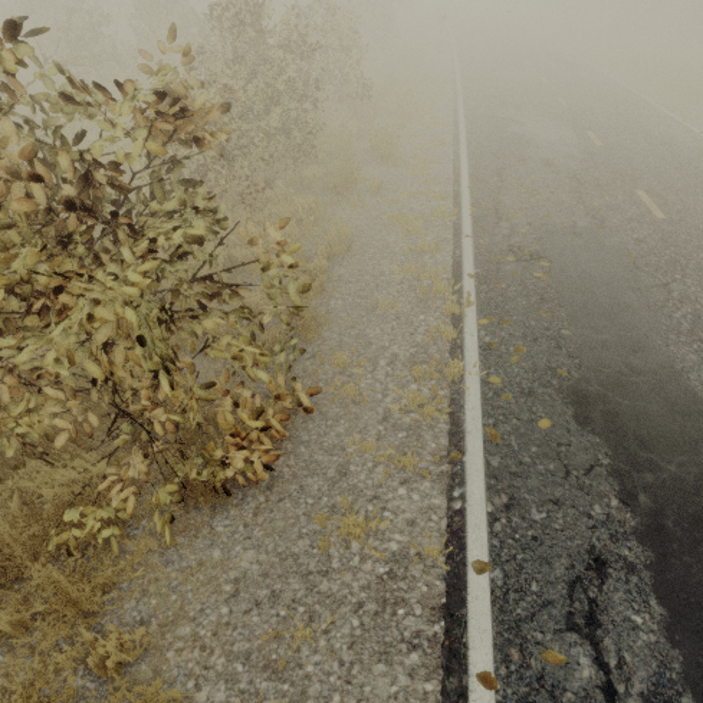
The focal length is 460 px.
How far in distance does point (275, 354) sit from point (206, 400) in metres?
2.55

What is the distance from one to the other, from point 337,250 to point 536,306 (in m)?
3.48

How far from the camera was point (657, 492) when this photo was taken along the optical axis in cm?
376

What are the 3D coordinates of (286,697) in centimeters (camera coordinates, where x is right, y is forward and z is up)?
(-43, 293, -233)

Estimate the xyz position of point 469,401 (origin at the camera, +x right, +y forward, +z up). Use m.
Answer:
(1.30, 4.90, -0.56)

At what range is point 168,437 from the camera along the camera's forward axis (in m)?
4.57

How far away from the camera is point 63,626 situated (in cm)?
326

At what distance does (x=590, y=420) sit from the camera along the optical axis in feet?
14.8

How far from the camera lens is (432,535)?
377cm

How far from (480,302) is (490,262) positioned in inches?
49.6

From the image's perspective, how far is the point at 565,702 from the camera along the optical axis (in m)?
2.63

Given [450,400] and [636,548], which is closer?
[636,548]

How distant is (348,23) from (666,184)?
11.1 metres

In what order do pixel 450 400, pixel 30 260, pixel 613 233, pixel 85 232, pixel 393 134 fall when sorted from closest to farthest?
pixel 30 260
pixel 85 232
pixel 450 400
pixel 613 233
pixel 393 134

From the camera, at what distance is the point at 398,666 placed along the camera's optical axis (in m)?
3.00

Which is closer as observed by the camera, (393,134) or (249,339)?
(249,339)

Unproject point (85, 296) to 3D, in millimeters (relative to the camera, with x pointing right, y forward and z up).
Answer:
(-1541, 2879, 302)

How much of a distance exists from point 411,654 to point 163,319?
2911mm

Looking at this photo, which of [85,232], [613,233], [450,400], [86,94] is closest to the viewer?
[85,232]

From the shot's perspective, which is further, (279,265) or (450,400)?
(450,400)

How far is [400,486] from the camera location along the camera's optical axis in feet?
13.9
